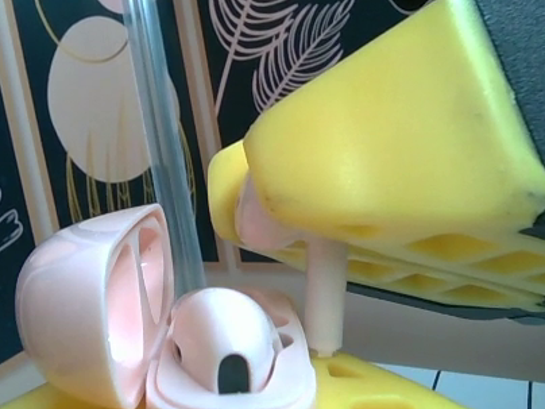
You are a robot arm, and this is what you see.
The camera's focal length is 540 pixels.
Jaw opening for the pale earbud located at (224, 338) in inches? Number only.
0.5
